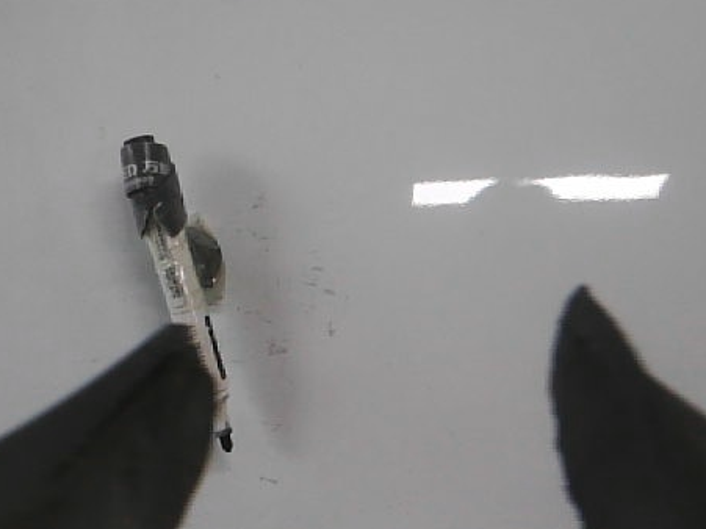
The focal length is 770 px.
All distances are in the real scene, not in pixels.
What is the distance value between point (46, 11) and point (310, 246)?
0.16 meters

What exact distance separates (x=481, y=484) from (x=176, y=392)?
0.846ft

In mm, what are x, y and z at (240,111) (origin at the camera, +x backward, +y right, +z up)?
(-338, -50, 68)

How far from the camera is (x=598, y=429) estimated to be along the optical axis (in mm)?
101

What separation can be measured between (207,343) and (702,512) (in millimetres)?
257

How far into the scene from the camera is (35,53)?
34.1 centimetres

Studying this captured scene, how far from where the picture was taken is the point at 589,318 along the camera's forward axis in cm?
11.0

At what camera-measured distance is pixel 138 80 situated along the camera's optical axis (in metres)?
0.34

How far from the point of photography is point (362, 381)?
1.108ft

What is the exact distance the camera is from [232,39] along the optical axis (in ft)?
1.11

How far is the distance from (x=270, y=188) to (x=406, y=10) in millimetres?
100

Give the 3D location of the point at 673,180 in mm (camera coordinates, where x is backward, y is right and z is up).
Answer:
(-334, 142, 37)

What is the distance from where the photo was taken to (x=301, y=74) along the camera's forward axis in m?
0.34

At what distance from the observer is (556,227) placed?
335mm

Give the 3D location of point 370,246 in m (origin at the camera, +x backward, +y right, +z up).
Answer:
(-0.337, 0.008, 0.008)

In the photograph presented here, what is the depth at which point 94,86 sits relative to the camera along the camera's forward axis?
1.116 feet

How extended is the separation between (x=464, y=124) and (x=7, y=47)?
0.20 metres

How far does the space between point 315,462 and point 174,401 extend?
24.8 cm

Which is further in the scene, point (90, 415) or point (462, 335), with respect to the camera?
point (462, 335)

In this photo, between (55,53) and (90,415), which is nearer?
(90,415)

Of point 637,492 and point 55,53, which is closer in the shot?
point 637,492
